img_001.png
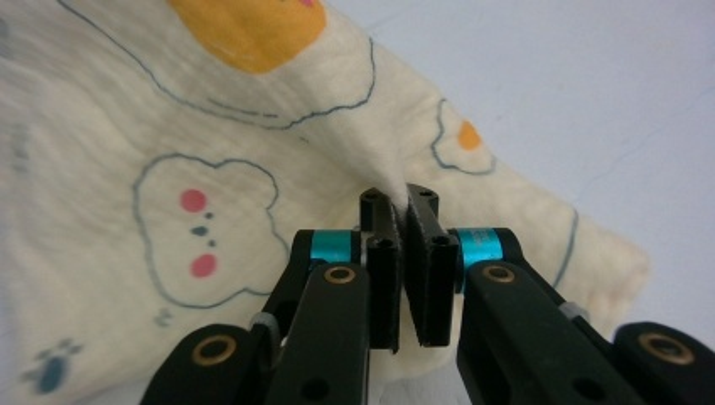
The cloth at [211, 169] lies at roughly 0.143 m from the camera.
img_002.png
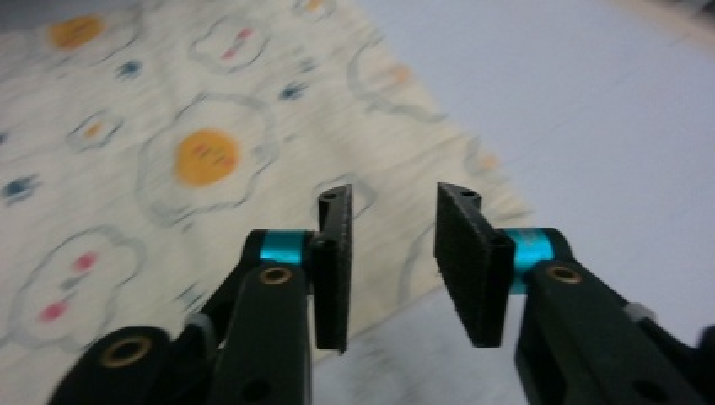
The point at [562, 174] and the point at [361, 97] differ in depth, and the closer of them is the point at [562, 174].
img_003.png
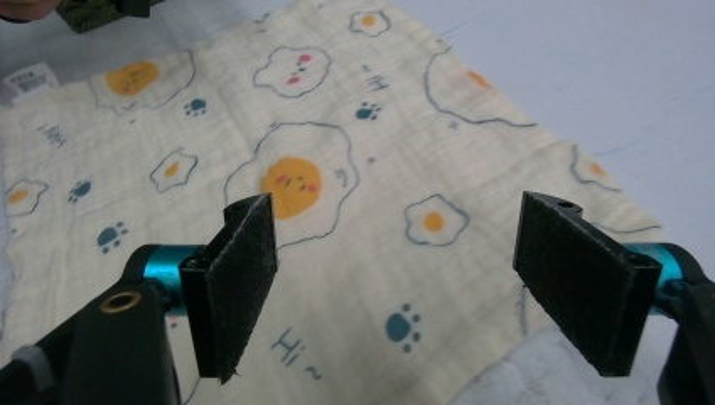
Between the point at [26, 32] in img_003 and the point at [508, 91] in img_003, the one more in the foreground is the point at [508, 91] in img_003.
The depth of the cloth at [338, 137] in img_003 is 0.209 m.
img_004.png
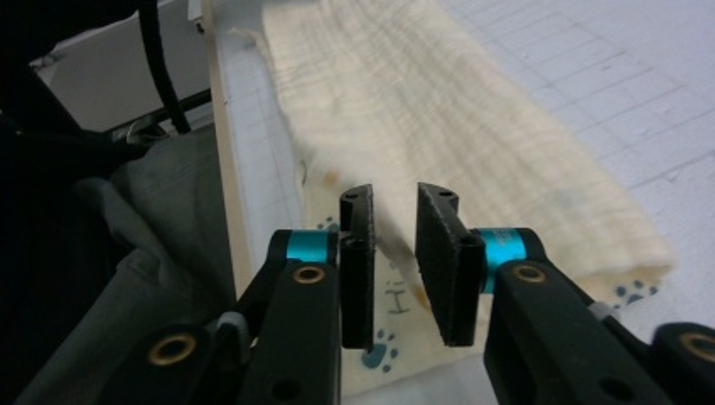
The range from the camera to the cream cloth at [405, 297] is 0.155 m.
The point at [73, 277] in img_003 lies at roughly 0.180 m from the camera.
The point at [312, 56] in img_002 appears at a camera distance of 0.241 m.
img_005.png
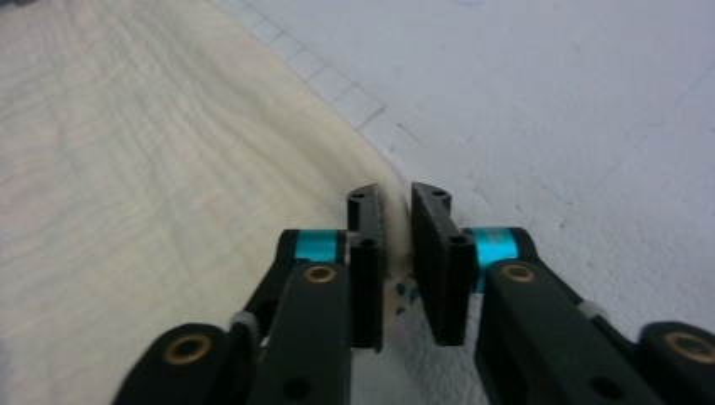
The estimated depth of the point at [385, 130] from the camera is 0.140 m.
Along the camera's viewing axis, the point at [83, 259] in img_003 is 0.186 m out.
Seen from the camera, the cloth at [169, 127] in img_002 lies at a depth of 0.213 m.
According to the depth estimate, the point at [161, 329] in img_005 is 0.122 m from the camera.
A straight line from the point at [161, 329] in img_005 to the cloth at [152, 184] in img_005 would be 0.064 m long.
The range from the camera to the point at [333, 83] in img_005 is 0.158 m.
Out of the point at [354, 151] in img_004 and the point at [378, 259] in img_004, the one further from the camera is the point at [354, 151] in img_004.
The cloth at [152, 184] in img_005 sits 0.155 m from the camera.
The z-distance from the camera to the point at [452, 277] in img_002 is 0.092 m.
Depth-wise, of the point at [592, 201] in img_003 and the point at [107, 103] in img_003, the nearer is the point at [592, 201] in img_003.
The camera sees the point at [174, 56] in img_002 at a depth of 0.246 m.
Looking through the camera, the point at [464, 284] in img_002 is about 0.084 m away.
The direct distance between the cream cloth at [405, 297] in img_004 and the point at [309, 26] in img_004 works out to 0.264 m.
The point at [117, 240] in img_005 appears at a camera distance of 0.145 m.
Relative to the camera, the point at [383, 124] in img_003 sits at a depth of 0.210 m.
